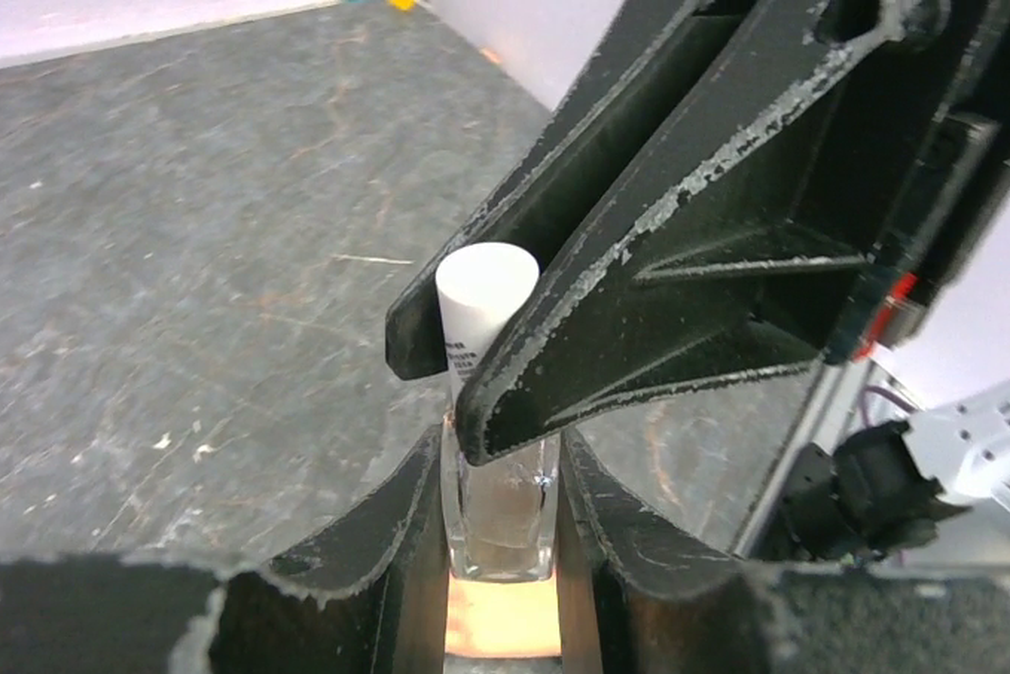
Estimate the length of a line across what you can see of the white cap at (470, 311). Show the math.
Real span: about 1.2 cm
Opposite edges: (436, 286), (498, 332)
Apparent span = sqrt((498 - 436)^2 + (332 - 286)^2) = 77 px
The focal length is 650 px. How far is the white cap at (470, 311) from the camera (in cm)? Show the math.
Depth = focal length * real span / apparent span = 650 * 1.2 / 77 = 10.1 cm
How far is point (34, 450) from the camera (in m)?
0.377
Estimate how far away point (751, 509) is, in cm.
57.2
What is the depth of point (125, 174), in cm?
50.8
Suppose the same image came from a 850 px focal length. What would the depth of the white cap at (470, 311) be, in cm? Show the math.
Depth = focal length * real span / apparent span = 850 * 1.2 / 77 = 13.2 cm
